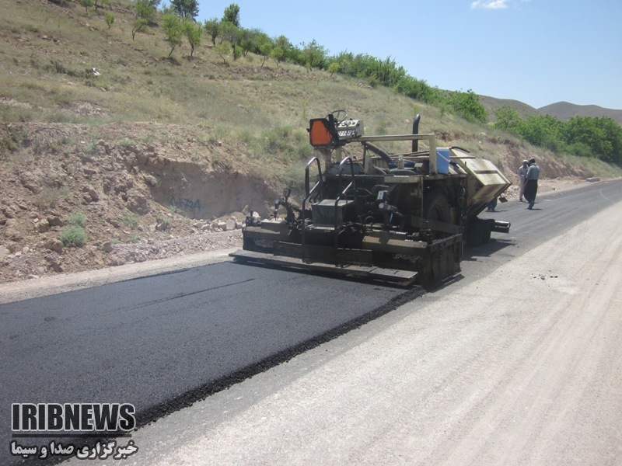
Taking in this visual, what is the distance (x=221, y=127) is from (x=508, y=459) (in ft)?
49.6

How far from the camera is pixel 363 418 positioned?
365 centimetres

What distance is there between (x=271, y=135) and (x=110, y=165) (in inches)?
267

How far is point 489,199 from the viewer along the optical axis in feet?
36.1

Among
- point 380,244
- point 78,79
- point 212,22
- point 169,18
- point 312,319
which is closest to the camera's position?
point 312,319

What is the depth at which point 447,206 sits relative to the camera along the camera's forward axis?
902cm

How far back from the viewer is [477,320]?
19.3 ft

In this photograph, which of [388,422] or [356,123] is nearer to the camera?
[388,422]

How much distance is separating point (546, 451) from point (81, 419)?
3.09m

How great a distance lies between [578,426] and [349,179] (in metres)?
5.26

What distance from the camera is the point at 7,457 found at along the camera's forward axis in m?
2.99

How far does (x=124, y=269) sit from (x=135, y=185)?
383 centimetres

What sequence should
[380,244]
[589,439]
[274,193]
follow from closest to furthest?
[589,439] → [380,244] → [274,193]

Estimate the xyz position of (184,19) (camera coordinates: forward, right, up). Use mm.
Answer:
(41656, -10315, 17425)

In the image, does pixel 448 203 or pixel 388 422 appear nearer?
pixel 388 422

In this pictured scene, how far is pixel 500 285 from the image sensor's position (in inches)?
298

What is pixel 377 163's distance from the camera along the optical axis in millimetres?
8852

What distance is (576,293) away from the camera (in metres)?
7.08

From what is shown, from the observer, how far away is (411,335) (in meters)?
5.31

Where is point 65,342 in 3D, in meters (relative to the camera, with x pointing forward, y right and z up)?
(4.75, -2.28, -1.02)

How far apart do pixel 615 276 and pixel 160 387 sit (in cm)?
731

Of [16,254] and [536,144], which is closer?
[16,254]

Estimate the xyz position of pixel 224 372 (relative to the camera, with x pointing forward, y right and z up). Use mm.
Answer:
(4184, -711, -1144)
